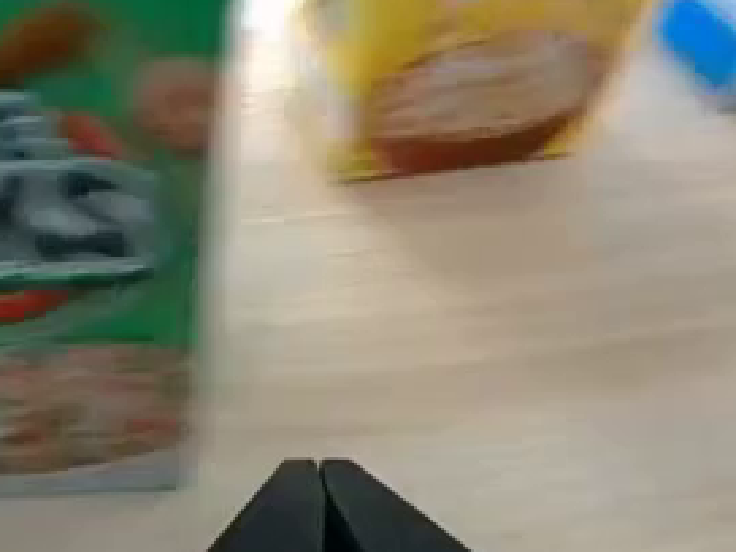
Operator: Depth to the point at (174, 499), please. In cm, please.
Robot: 16.3 centimetres
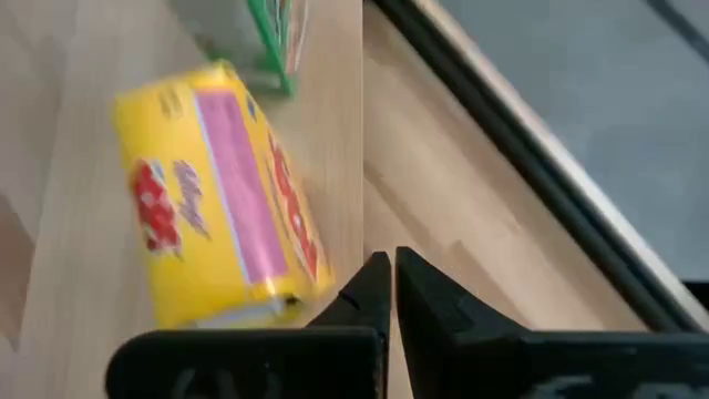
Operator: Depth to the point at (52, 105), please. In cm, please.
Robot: 27.5 centimetres
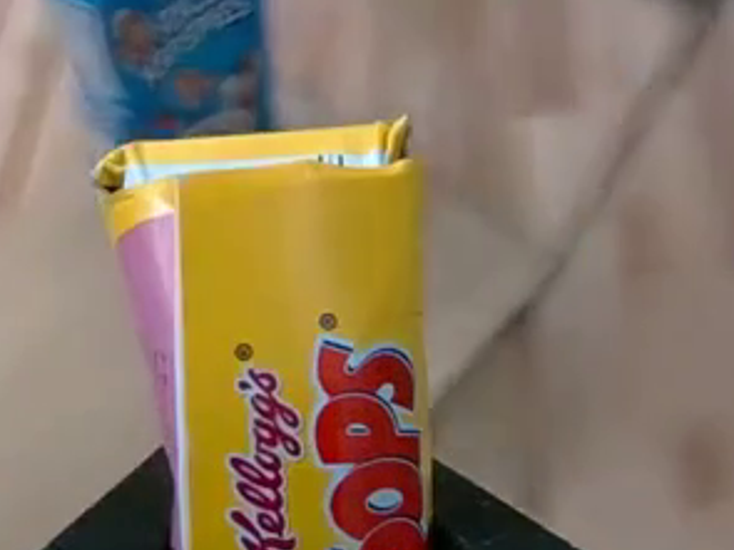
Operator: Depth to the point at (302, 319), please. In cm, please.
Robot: 8.0 centimetres
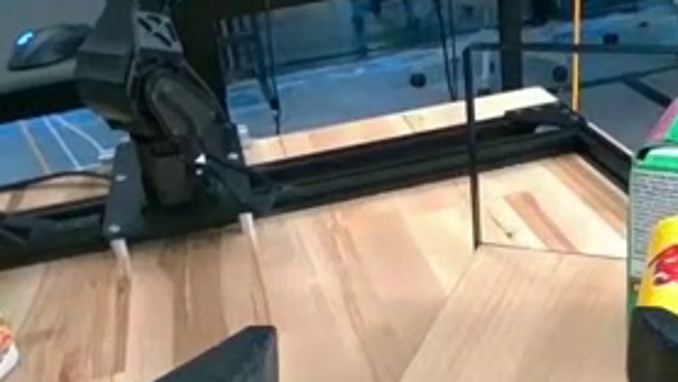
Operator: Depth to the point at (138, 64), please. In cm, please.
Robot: 62.5 centimetres
